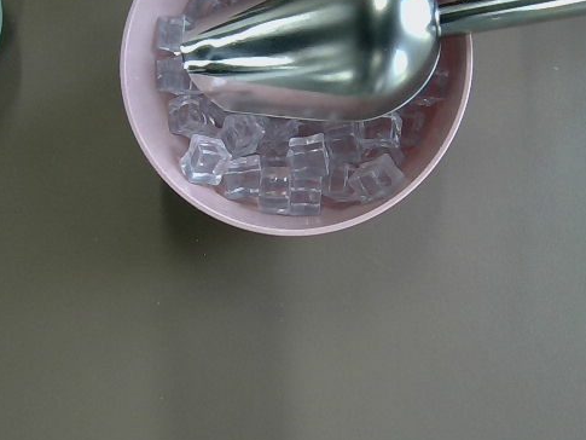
Is the point at x=308, y=245 nearer the camera than the point at x=222, y=208 is? Yes or no?
no

Report the depth value at the point at x=68, y=35. A rough figure will do.
I'd say 17 in.

From this vantage point, how far off is the point at x=254, y=436? A rough figure will do.
Estimated at 15 in.

what is distance between the point at x=68, y=35 and the point at x=312, y=131
A rough figure will do.
Roughly 9 in.

